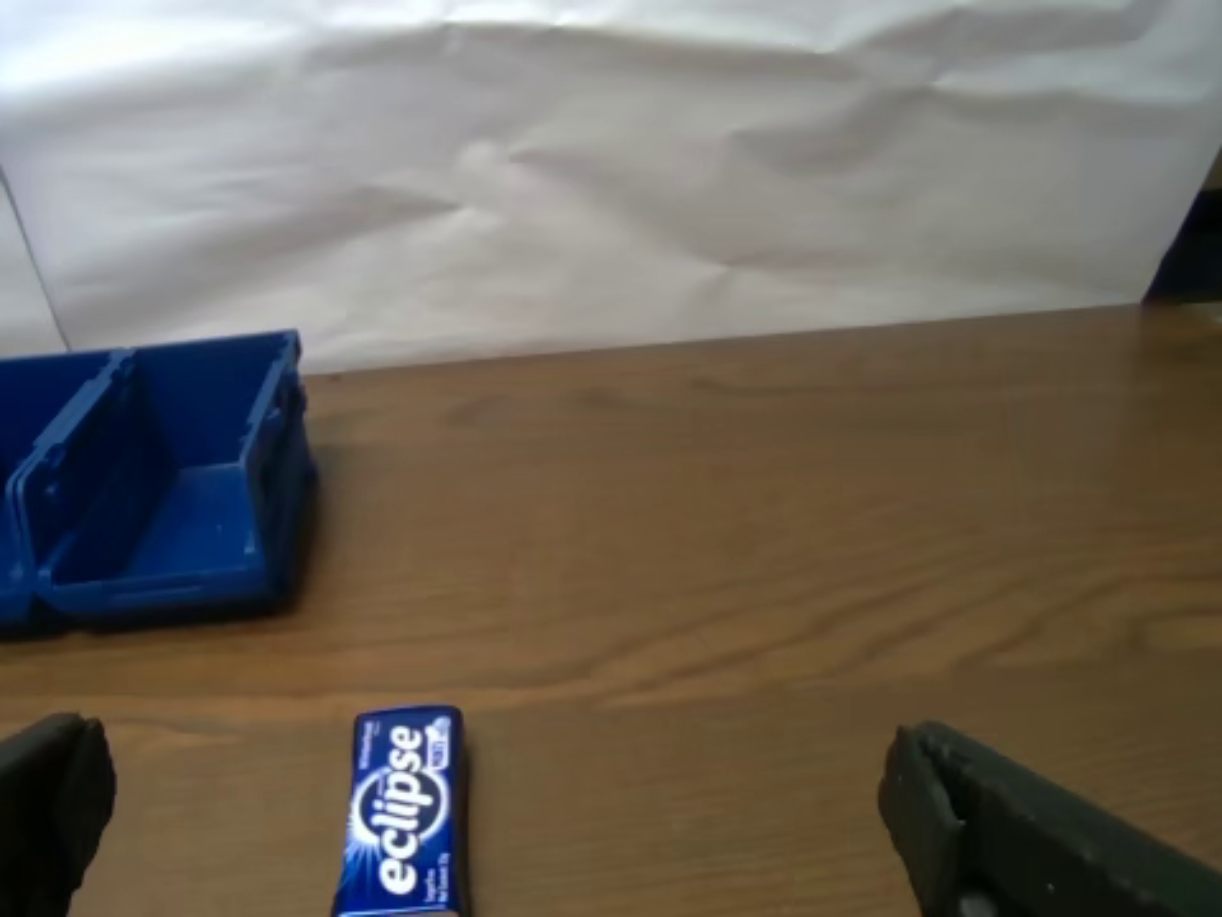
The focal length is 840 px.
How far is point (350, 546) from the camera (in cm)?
42.5
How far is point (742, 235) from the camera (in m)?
0.565
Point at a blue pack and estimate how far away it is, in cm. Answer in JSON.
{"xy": [403, 874], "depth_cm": 24.1}
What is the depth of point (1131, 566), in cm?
37.0
